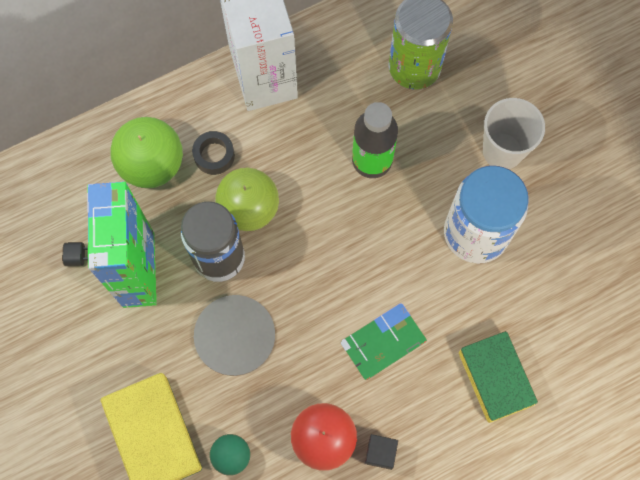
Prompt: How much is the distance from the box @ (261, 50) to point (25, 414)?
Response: 0.486 metres

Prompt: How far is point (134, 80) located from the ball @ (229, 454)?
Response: 0.828 metres

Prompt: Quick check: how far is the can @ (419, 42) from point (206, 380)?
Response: 0.453 metres

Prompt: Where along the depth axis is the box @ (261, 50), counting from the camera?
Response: 1.066 metres

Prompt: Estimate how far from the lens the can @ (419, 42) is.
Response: 1.096 metres

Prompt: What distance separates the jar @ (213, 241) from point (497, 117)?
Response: 0.375 metres

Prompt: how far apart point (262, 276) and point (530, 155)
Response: 0.358 metres

